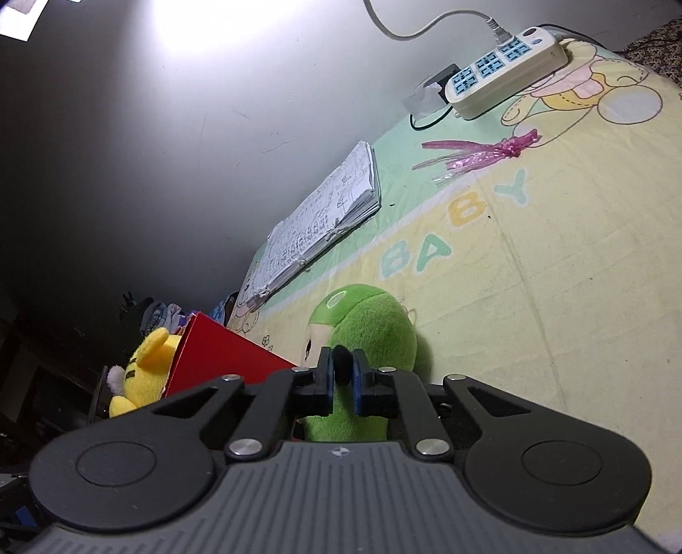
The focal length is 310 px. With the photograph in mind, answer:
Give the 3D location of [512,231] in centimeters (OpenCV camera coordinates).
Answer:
(12.3, -3.3, 20.3)

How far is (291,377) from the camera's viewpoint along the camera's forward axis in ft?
0.304

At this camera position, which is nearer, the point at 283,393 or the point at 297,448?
the point at 297,448

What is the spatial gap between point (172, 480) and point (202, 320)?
0.707ft

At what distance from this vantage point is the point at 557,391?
125 millimetres

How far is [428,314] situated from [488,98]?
0.258m

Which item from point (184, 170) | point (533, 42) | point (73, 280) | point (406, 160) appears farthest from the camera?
point (73, 280)

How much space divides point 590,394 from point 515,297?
80mm

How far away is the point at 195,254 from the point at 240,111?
428 mm

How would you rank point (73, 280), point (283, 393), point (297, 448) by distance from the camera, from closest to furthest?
point (297, 448) → point (283, 393) → point (73, 280)

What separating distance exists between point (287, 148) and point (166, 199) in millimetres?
341

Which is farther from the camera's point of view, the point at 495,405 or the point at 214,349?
the point at 214,349

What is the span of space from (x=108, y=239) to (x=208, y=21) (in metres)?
0.716

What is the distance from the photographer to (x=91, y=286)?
0.989 meters

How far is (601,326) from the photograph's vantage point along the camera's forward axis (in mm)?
121

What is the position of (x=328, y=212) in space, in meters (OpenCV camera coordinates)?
(-0.018, -0.091, 0.445)

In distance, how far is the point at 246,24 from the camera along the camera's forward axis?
0.381 metres

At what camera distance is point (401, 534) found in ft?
0.114

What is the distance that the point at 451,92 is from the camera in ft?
1.078

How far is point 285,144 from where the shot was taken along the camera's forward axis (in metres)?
0.553

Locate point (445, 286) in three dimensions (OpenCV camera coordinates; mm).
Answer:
(78, 7, 230)

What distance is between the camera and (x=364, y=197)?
384mm

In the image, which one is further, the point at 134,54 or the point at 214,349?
the point at 134,54
